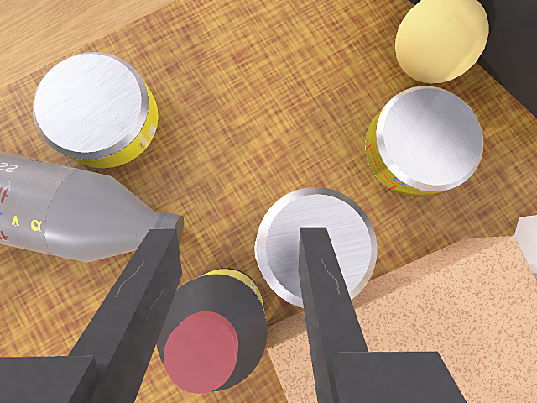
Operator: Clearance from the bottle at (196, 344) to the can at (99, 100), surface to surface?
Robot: 0.110 m
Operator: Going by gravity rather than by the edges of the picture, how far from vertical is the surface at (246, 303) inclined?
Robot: 32 degrees
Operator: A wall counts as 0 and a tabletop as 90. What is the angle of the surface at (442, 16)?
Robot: 65 degrees
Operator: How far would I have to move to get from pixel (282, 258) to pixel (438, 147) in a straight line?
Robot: 0.181 m
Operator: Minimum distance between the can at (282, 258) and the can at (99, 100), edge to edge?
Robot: 0.115 m
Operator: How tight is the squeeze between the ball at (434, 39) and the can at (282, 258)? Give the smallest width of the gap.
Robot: 0.146 m
